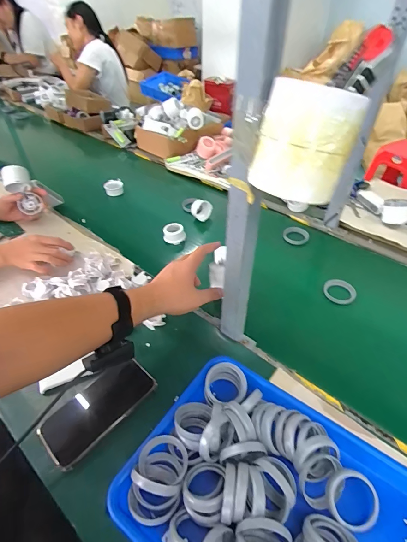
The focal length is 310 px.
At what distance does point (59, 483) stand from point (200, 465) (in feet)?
0.613

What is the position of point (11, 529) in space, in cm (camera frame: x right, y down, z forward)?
(-26.8, 36.0, 42.7)

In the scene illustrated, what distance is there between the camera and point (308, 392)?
47.5 cm

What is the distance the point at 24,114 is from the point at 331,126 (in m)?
2.123

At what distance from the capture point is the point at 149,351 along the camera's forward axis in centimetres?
54.3

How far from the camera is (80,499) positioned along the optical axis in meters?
0.389

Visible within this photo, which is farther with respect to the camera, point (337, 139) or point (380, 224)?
point (380, 224)

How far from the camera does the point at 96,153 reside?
61.43 inches

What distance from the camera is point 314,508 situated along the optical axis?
363 millimetres

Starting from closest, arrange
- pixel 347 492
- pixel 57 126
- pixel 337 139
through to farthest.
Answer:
pixel 337 139
pixel 347 492
pixel 57 126

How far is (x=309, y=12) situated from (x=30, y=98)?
1.972 metres

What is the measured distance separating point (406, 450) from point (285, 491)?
19.6 centimetres

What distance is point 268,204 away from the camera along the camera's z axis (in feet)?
2.880

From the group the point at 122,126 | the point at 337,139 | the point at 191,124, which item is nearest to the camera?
the point at 337,139

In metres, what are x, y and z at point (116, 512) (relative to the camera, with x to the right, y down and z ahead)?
(-0.102, 0.283, 0.359)

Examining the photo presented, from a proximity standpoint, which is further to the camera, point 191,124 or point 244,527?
point 191,124

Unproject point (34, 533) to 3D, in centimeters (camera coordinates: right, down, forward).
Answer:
(-23.8, 37.0, 43.3)

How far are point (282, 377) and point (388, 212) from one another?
580mm

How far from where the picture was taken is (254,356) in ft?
1.721

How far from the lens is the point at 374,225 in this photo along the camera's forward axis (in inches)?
32.12

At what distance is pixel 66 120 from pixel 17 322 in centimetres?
152.2

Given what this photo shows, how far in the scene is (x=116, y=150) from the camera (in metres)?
1.359

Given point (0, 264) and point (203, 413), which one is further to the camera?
point (0, 264)
